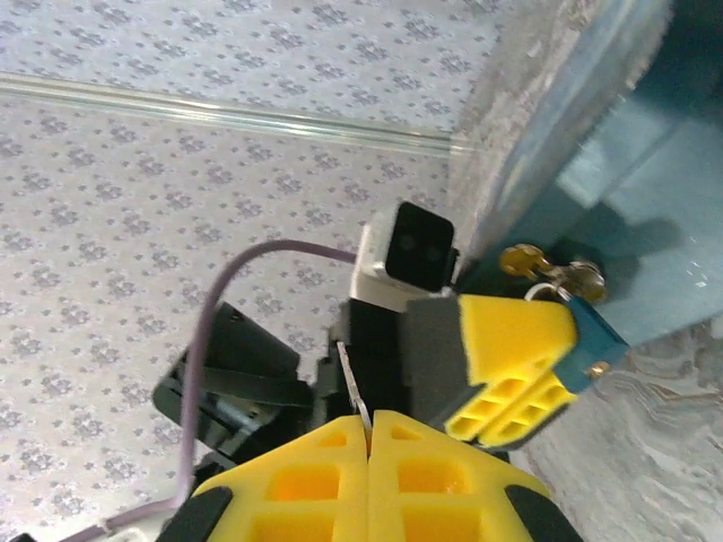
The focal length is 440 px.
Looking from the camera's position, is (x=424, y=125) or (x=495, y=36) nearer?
(x=495, y=36)

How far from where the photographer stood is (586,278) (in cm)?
15.6

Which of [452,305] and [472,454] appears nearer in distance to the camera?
[472,454]

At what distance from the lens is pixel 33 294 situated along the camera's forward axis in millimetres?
754

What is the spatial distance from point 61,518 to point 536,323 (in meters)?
0.822

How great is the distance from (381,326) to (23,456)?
2.549 feet

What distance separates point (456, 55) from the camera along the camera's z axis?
66.1 centimetres

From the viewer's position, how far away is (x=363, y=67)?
71.0 centimetres

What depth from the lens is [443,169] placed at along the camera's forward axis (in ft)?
2.861

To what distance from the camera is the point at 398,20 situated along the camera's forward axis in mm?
609

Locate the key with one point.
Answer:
(353,390)

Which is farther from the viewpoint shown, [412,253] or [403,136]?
[403,136]

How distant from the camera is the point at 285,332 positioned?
76.9cm

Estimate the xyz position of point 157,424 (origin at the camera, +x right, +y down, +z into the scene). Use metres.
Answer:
(-0.337, 0.250, 0.718)

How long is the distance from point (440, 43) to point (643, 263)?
23.63 inches

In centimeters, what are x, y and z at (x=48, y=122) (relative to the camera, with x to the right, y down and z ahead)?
(-60.1, -28.4, 83.2)

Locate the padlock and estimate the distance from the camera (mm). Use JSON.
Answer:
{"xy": [589, 329], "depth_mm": 147}

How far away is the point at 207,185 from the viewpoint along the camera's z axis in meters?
0.826

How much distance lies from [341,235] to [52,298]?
514 mm
